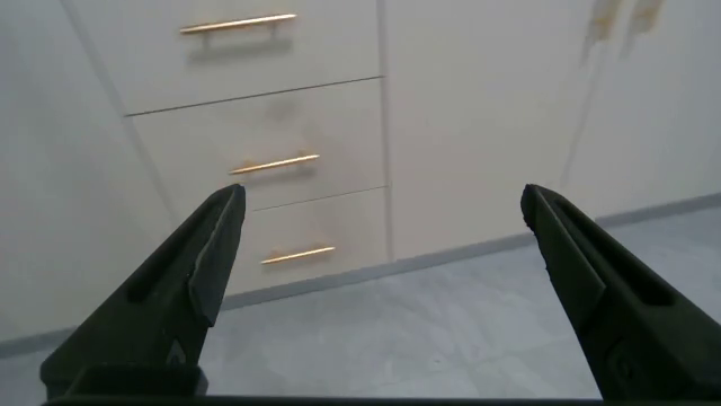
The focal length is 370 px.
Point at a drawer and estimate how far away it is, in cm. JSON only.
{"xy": [171, 69], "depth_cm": 52.5}
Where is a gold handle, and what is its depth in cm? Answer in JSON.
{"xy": [237, 24], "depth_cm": 49.8}
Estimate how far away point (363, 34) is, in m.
0.558
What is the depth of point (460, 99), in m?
0.667
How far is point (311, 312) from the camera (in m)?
0.899
